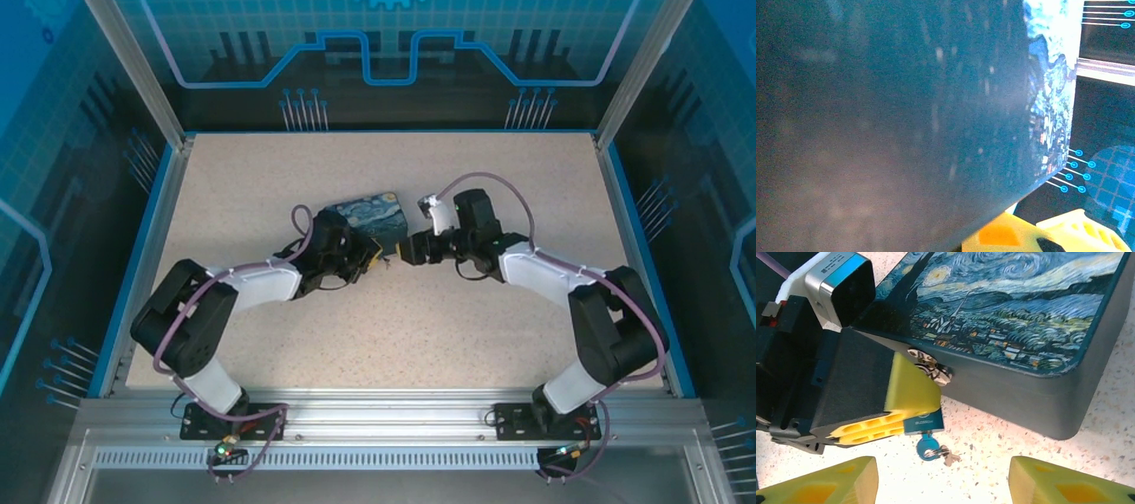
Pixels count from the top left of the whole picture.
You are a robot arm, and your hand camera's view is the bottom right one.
Prompt: How far does the padlock at (x=924, y=422) sit to either side of the jaws in centimetres? Just the number. Count right as positive.
Response: -1.0

Prompt: Compute the distance from the fingertips to the key at (x=927, y=448). I need it in centimetres. Just the number.
Response: 4.9

Prompt: How far the fingers are from the silver hasp at (x=930, y=369) in centimetres? Just the number.
Response: 7.1

Prompt: Depth of the padlock at (x=924, y=422) from the viewer in centimetres? Just the number.
Response: 14.8

